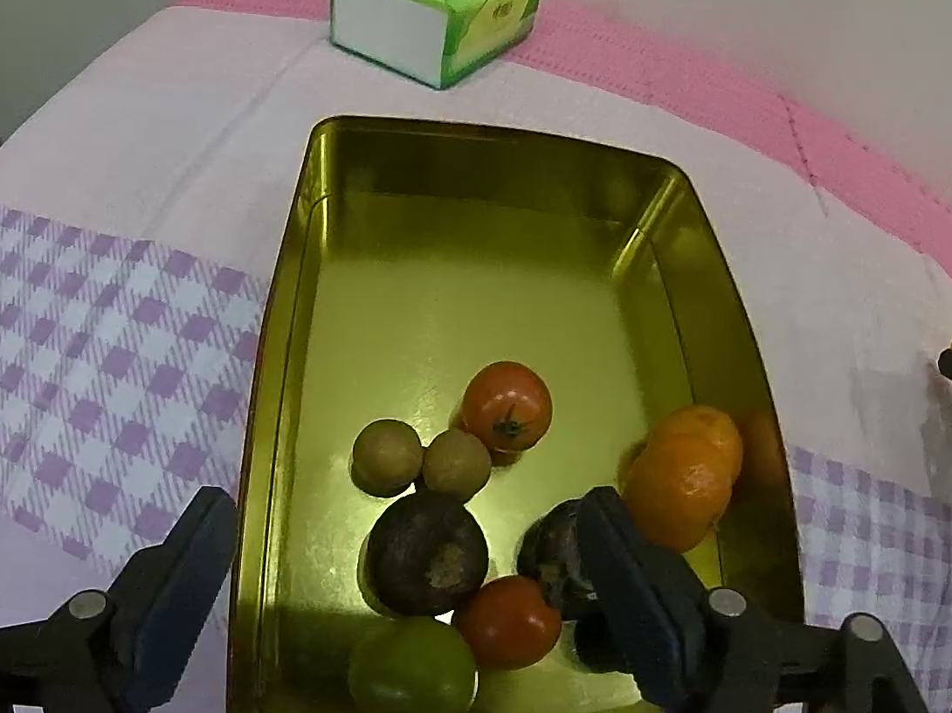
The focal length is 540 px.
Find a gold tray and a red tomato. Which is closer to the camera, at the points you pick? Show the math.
Gold tray: pixel (438, 252), depth ≈ 24.0 cm
Red tomato: pixel (506, 406), depth ≈ 17.6 cm
Comparison: 17.6 < 24.0
Closer: red tomato
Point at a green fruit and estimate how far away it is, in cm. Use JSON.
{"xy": [413, 669], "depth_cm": 12.8}
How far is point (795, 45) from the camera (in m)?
0.348
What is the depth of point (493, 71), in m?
0.335
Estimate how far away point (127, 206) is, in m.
0.243
